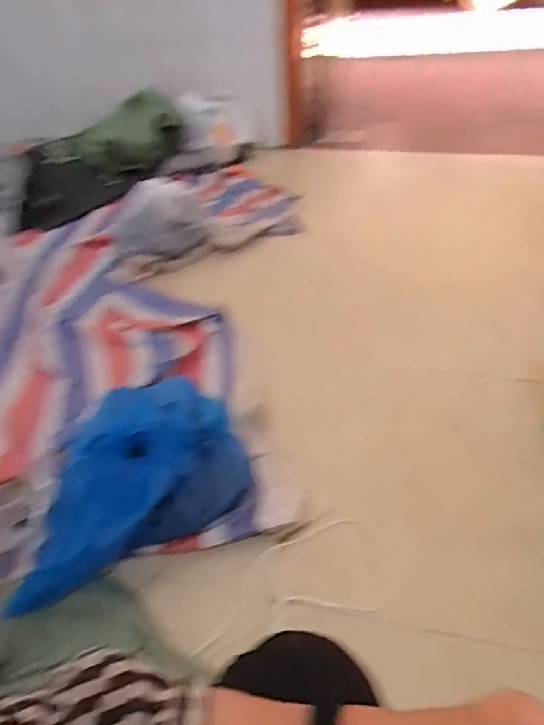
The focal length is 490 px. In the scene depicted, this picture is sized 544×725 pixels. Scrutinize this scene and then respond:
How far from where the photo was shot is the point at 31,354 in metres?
1.34

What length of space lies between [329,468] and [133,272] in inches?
35.53

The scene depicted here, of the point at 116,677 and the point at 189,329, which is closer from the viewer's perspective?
the point at 116,677

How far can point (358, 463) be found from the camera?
42.34 inches

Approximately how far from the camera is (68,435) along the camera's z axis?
1.03m

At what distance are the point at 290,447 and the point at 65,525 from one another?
1.508 ft

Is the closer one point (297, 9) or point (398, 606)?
point (398, 606)

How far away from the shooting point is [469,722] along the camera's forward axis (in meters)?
0.27

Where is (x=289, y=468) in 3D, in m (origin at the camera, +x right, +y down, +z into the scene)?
(0.036, 0.220, 1.020)

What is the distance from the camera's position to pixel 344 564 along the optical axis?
880mm

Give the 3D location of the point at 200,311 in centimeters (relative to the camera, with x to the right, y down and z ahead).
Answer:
(-20.3, -14.4, 139.9)

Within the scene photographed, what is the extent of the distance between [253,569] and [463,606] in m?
0.36

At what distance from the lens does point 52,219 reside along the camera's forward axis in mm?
2076

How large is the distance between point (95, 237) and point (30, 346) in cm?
55.9

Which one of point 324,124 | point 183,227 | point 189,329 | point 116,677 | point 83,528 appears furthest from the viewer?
point 324,124

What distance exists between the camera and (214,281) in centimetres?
172.2

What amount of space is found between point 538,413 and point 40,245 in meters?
1.69

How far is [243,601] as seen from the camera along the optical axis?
2.825 ft

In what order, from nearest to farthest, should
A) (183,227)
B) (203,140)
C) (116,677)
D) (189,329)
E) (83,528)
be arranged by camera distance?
1. (116,677)
2. (83,528)
3. (189,329)
4. (183,227)
5. (203,140)

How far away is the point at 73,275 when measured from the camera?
157.0 centimetres

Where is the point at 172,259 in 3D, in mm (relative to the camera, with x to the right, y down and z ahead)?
(-322, -333, 1591)

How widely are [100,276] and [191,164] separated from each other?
2.696 ft
